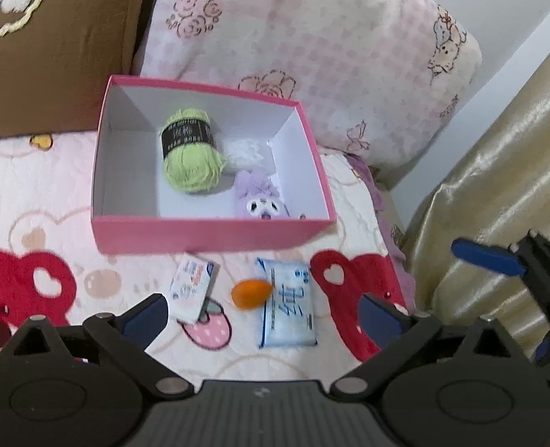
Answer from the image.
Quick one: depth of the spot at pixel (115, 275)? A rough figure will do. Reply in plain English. The spot at pixel (115, 275) appears at a camera distance of 339 millimeters.
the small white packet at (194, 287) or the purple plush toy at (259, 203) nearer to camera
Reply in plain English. When the small white packet at (194, 287) and the purple plush toy at (259, 203) are compared by distance to the camera, the closer is the small white packet.
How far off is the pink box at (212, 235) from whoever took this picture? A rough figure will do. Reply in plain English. The pink box at (212, 235) is at a depth of 347 millimeters.
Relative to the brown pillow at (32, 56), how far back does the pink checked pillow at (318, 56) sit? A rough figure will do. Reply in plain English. The pink checked pillow at (318, 56) sits deeper in the scene than the brown pillow at (32, 56), by 175 millimeters.
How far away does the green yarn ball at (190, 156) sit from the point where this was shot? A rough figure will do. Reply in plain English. From the viewpoint of this photo, the green yarn ball at (190, 156) is 374 millimeters away.
